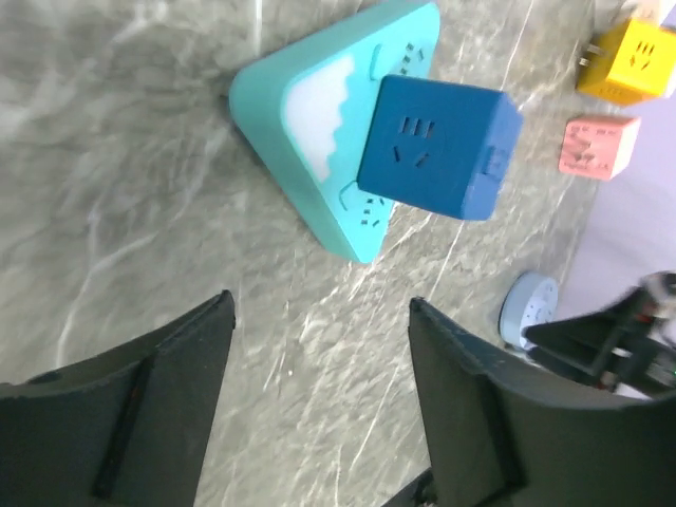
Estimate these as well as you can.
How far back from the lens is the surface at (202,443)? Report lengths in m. 0.118 m
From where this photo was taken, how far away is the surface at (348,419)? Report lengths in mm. 368 mm
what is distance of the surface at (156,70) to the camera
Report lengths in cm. 17.2 cm
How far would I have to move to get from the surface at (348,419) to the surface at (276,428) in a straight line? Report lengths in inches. 3.4 in
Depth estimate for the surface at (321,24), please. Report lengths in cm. 21.7 cm
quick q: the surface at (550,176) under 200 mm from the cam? No
